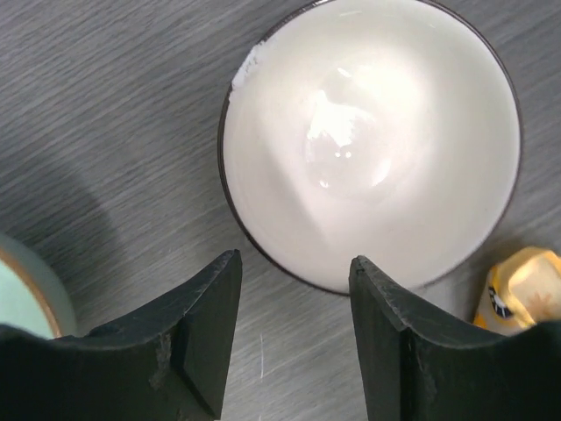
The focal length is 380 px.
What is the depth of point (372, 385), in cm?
10.0
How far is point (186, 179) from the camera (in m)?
0.193
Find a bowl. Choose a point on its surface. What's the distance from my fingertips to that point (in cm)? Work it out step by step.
Where the fingertips would meet: at (293, 261), depth ~ 14.9 cm
Bowl: at (372, 136), depth ~ 17.2 cm
Forward = object depth - fingertip depth = 17.2 - 14.9 = 2.3 cm
Right of the fingertips ~ 3.5 cm
Down from the fingertips ~ -5.4 cm
Straight-line distance = sqrt(forward**2 + right**2 + down**2) = sqrt(2.3**2 + 3.5**2 + (-5.4)**2) = 6.8 cm
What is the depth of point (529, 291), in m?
0.194
